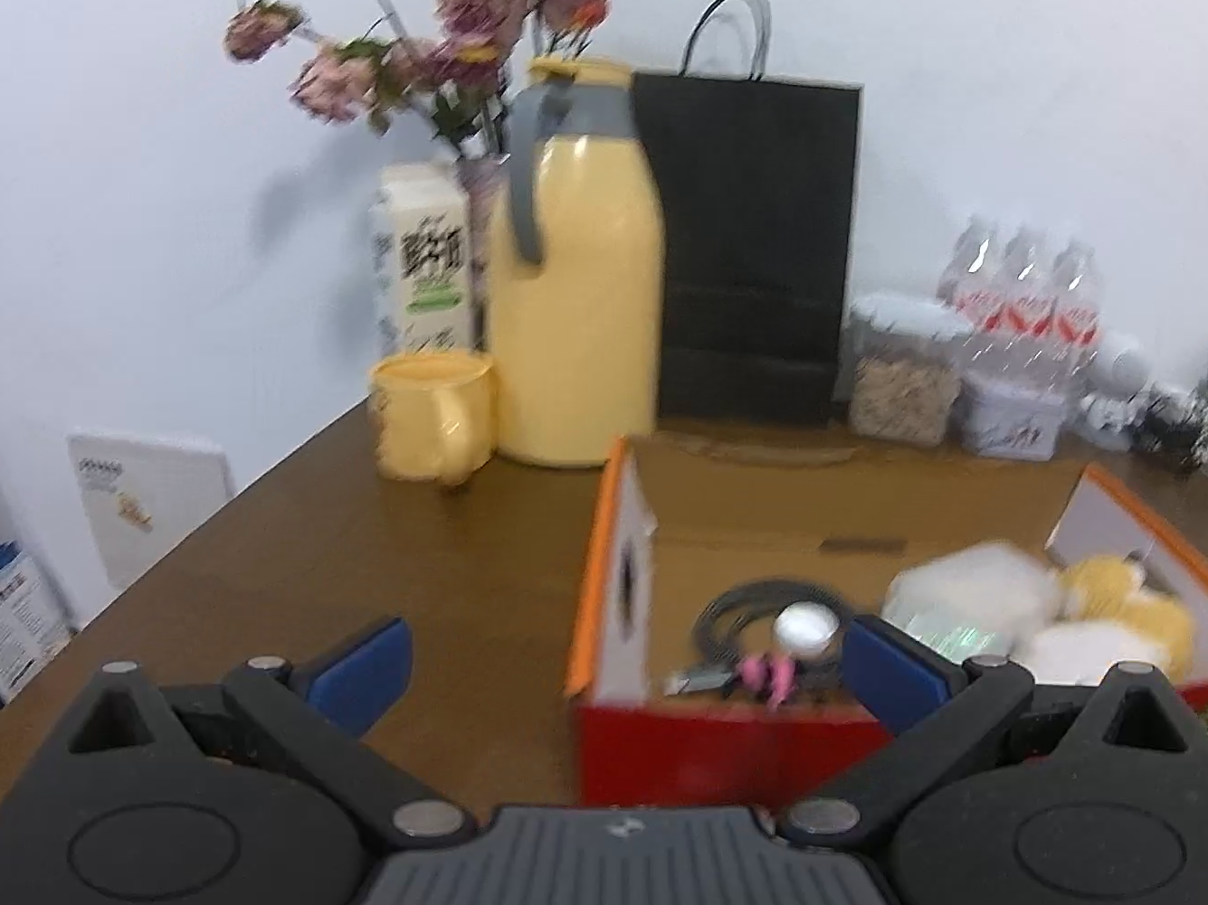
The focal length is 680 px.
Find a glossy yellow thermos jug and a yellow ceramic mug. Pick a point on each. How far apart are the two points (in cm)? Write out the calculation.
Glossy yellow thermos jug: pixel (575, 232), depth ~ 46.7 cm
Yellow ceramic mug: pixel (430, 403), depth ~ 46.5 cm
Offset across the image ~ 16.0 cm
Depth offset = 46.7 - 46.5 = 0.2 cm
Straight-line distance = sqrt(offset across the image**2 + depth offset**2) = sqrt(16.0**2 + 0.2**2) = 16.0 cm
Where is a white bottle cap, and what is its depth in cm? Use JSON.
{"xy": [806, 627], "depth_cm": 33.2}
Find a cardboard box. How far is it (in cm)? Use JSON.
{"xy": [696, 518], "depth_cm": 42.7}
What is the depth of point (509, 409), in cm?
52.8
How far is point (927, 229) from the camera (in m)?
0.661
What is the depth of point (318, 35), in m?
0.651
